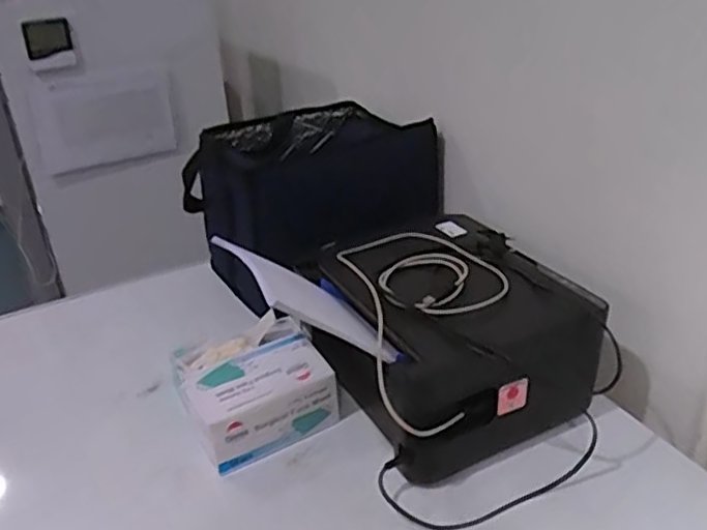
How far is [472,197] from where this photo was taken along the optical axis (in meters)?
1.276

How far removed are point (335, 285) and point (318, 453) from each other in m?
0.235

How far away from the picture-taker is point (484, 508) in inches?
31.52

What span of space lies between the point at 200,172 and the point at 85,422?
0.447 metres

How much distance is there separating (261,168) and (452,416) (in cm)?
47.0

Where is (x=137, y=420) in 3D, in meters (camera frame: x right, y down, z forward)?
(-0.317, 0.229, 1.004)

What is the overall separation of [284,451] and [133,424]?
25.3 centimetres

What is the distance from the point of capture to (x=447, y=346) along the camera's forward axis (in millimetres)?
797

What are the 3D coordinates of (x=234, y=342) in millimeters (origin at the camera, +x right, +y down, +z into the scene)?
(-176, 114, 1014)

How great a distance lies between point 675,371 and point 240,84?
141.1 centimetres

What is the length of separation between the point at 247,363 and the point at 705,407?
595mm

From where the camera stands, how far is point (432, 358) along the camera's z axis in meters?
0.788

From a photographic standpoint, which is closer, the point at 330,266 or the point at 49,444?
the point at 330,266

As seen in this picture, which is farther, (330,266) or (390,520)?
(330,266)

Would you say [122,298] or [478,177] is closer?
[122,298]

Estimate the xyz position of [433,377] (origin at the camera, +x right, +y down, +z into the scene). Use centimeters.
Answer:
(9.1, 12.8, 78.1)

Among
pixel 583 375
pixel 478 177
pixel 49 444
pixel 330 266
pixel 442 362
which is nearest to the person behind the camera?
pixel 442 362

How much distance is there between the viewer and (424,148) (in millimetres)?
1219

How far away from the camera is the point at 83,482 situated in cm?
96.1

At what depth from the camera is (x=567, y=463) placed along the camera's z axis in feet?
2.738

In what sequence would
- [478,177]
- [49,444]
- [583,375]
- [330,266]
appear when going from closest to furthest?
[583,375]
[330,266]
[49,444]
[478,177]

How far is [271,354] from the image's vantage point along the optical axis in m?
0.933

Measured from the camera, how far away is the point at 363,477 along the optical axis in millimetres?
837
